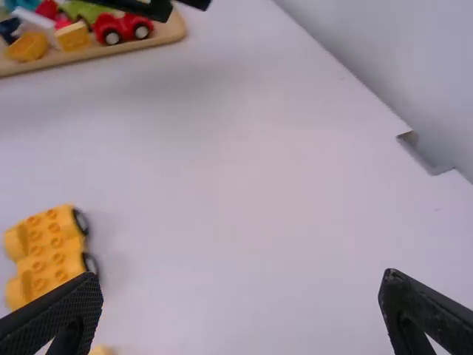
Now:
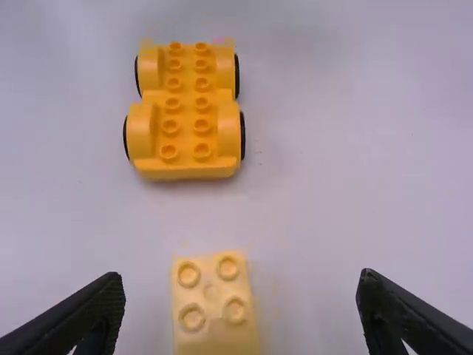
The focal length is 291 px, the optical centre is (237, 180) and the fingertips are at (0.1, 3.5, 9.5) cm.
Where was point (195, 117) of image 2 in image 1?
[55, 269]
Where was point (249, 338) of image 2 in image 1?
out of view
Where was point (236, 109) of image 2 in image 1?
[79, 252]
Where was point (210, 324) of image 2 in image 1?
out of view
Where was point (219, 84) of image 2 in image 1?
[68, 237]
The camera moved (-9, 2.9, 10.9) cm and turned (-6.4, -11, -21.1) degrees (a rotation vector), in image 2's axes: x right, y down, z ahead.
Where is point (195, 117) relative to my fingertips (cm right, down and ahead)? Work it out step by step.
Same point in image 1: (55, 269)
Lens distortion: small
Without the rotation = (55, 269) rotated by (6.4, 11, 21.1) degrees = (115, 175)
Disparity in x = 115 - 195 = -80 px
Pixels from centre = 115 - 237 = -122 px
Depth = (focal length * move right - pixels from centre * move ahead) / disparity = (291 * (-9) - (-122) * 10.9) / (-80) = (-2619 - (-1329.8)) / (-80) = -1289.2 / (-80) = 16.1 cm
Right of the camera = (x - centre x) * depth / focal length = (195 - 237) * 16.1 / 291 = -2.3 cm
Down from the camera = (y - centre y) * depth / focal length = (117 - 180) * 16.1 / 291 = -3.5 cm
From the fingertips = (right, down, depth) - fingertips = (-2.3, -3.5, 16.1) - (0.1, 3.5, 9.5) = (-2.4, -7.0, 6.6) cm
Between the fingers? no
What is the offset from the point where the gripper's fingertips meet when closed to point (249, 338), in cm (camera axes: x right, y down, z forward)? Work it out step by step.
Same point in image 1: out of view, so can't triangulate
Estimated depth ≈ 10.8 cm
Right of the camera = (x - centre x) * depth / focal length = (249 - 237) * 10.8 / 291 = 0.4 cm
Down from the camera = (y - centre y) * depth / focal length = (338 - 180) * 10.8 / 291 = 5.9 cm
From the fingertips = (right, down, depth) - fingertips = (0.4, 5.9, 10.8) - (0.1, 3.5, 9.5) = (0.3, 2.4, 1.3) cm
Between the fingers? no
